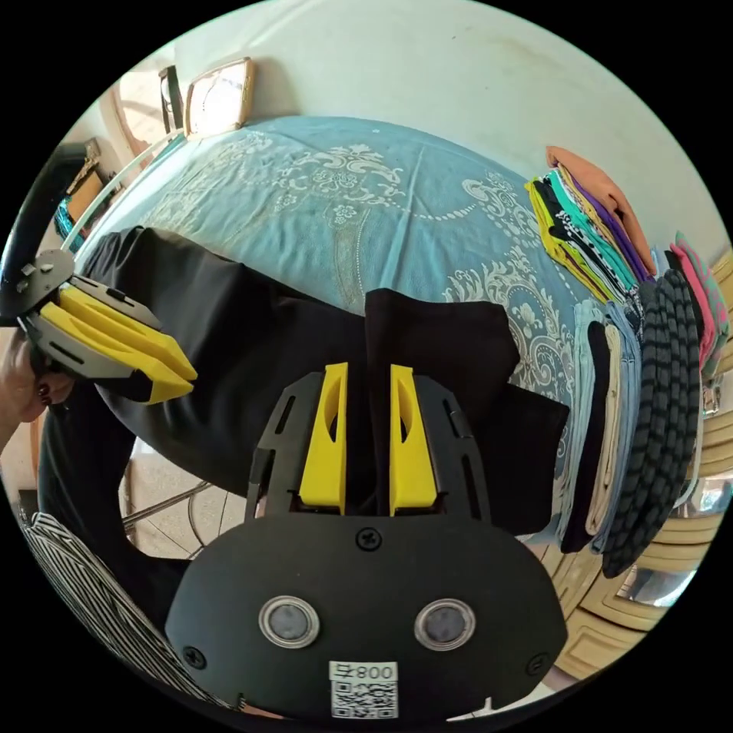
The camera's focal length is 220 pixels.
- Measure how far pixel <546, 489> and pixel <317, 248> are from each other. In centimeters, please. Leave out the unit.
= 46.3
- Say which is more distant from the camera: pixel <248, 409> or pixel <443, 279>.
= pixel <443, 279>
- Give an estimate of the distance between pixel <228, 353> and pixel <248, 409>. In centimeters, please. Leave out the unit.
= 6.6
